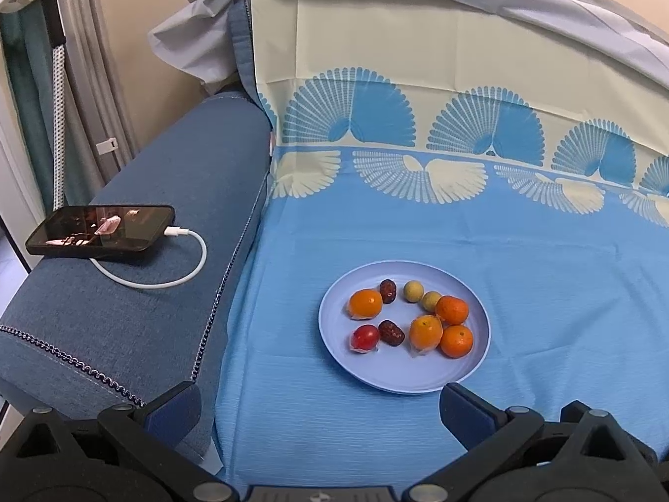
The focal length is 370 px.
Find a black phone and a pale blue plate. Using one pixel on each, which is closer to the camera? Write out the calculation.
Black phone: at (77, 230), depth: about 30.3 cm
Pale blue plate: at (401, 371), depth: about 38.2 cm
Comparison: 30.3 < 38.2
Answer: black phone
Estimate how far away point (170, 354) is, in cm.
30.3
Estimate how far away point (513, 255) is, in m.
0.51
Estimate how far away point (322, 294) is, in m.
0.47
